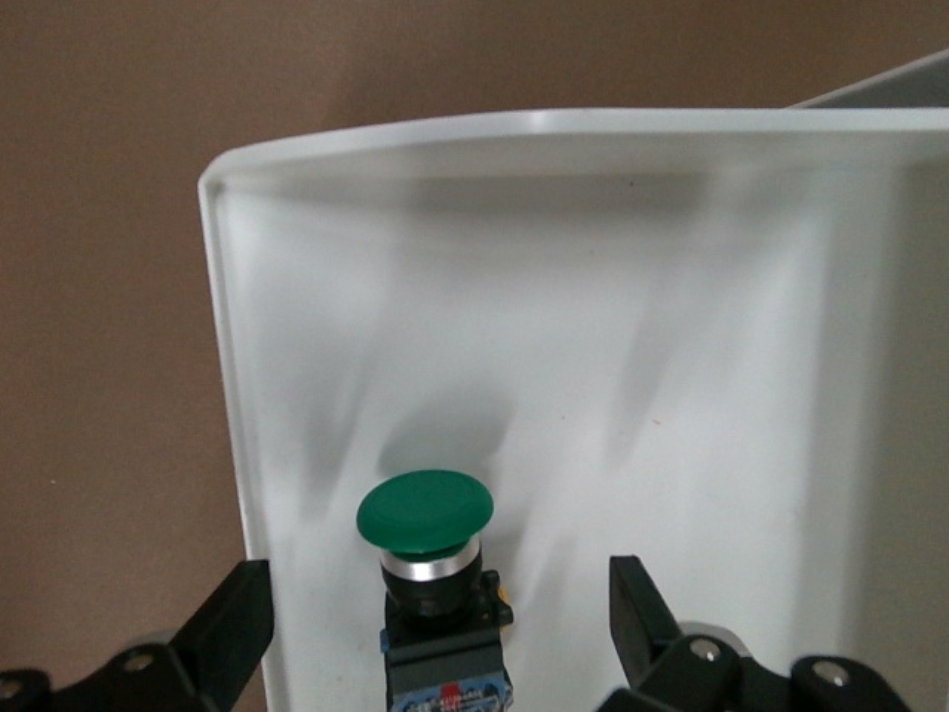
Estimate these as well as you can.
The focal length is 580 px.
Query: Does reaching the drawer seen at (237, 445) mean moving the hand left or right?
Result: Left
